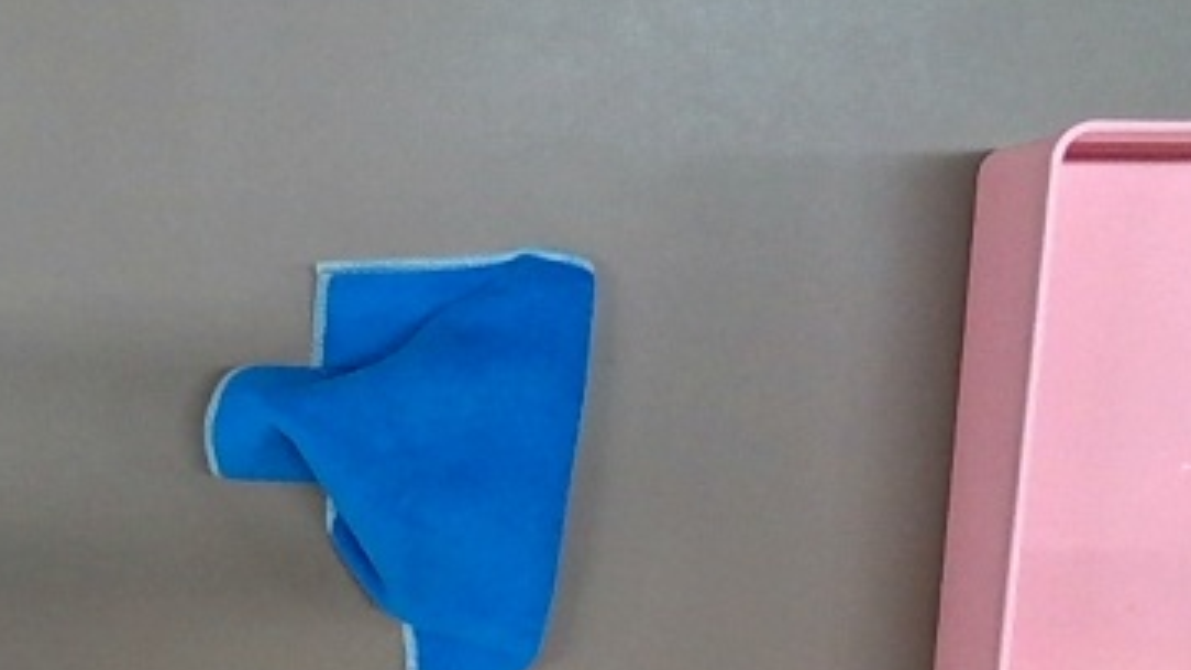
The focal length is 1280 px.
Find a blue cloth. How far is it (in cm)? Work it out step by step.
Pixel: (433, 410)
Opposite edges: (207, 442), (567, 482)
Size in the image = sqrt((567 - 207)^2 + (482 - 442)^2) = 362 px
Physical size: about 16.8 cm
Depth = focal length * physical size / size in the image = 1280 * 16.8 / 362 = 59.4 cm
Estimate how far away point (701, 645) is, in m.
0.643
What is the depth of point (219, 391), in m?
0.587
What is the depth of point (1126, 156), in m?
0.578
